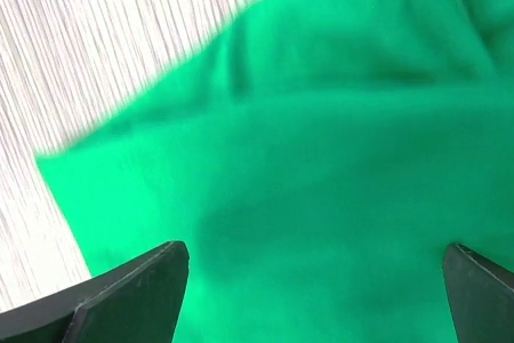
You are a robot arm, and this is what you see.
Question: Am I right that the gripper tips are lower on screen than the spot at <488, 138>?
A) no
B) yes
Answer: B)

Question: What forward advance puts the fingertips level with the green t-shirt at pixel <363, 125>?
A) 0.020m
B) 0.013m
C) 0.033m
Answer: C)

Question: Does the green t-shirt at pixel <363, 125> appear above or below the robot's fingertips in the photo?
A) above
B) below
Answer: A)

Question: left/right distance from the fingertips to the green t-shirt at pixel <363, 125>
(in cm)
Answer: 1.7cm right

